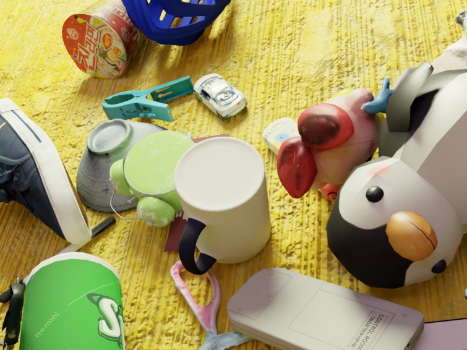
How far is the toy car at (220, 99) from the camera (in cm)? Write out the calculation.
Edges: (199, 78), (239, 112)
Real size ~ 6.4 cm
Size in the image = sqrt((239 - 199)**2 + (112 - 78)**2) = 52 px
Focal length ~ 570 px
Distance = focal length * real size / size in the image = 570 * 6.4 / 52 = 70.2 cm
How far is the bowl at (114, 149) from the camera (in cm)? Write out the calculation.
Edges: (130, 122), (96, 211)
Real size ~ 11.1 cm
Size in the image = sqrt((130 - 96)**2 + (211 - 122)**2) = 95 px
Distance = focal length * real size / size in the image = 570 * 11.1 / 95 = 66.6 cm
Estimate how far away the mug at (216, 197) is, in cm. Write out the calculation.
Edges: (207, 139), (206, 272)
Real size ~ 12.1 cm
Size in the image = sqrt((207 - 206)**2 + (272 - 139)**2) = 133 px
Distance = focal length * real size / size in the image = 570 * 12.1 / 133 = 51.9 cm
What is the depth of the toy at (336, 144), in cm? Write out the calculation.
Edges: (264, 141), (379, 141)
Real size ~ 10.6 cm
Size in the image = 379 - 264 = 115 px
Distance = focal length * real size / size in the image = 570 * 10.6 / 115 = 52.5 cm
